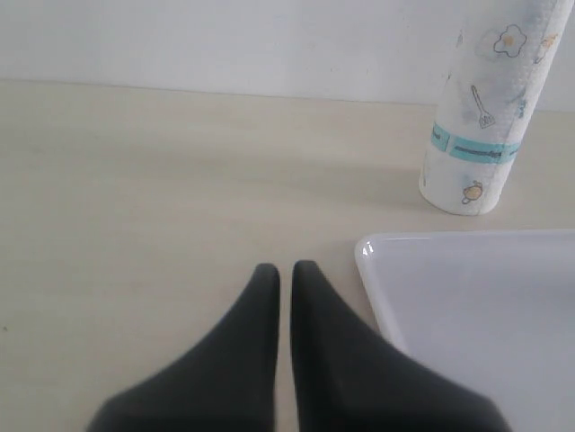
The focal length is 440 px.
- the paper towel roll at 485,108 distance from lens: 15.4 in.
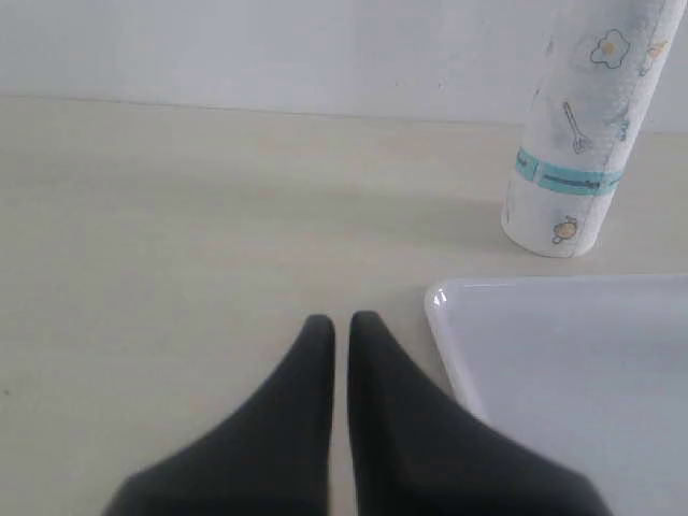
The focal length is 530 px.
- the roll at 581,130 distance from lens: 15.4 in.
